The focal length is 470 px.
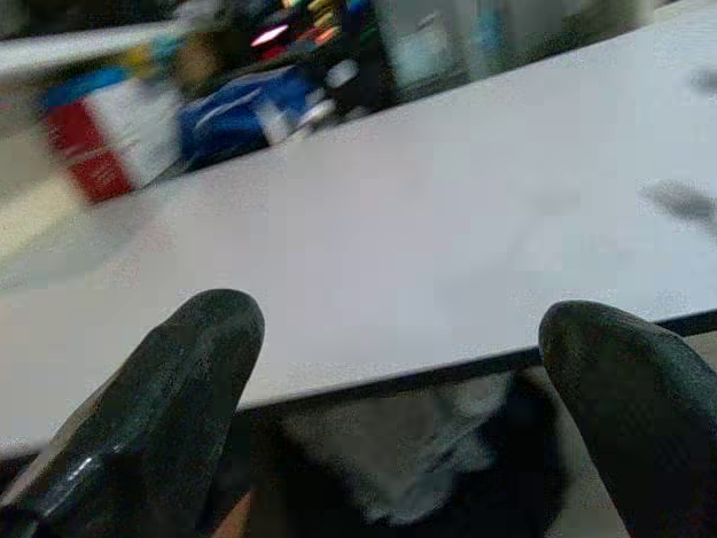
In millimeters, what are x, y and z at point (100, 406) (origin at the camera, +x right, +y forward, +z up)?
(-34, 62, -18)

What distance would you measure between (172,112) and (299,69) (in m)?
0.35

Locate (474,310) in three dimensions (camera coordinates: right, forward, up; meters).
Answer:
(0.072, 0.292, -0.026)

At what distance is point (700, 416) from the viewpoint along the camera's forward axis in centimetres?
6.1

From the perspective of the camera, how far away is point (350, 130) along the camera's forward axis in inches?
31.89

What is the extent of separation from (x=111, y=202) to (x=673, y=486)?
40.92 inches

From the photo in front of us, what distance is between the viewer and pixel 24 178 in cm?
90.8

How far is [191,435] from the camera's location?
0.230 feet

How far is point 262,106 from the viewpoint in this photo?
928 millimetres

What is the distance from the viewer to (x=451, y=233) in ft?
1.25

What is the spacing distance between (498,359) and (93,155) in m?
0.98

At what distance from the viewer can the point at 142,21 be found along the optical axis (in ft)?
3.66

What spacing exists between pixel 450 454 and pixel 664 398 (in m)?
0.77

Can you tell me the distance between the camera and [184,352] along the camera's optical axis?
0.07 meters

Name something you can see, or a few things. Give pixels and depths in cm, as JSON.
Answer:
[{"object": "red box", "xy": [102, 146], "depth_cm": 95.5}]

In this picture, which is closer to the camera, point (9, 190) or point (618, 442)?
point (618, 442)

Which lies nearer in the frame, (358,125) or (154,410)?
(154,410)

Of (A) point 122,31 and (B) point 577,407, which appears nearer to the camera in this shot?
(B) point 577,407
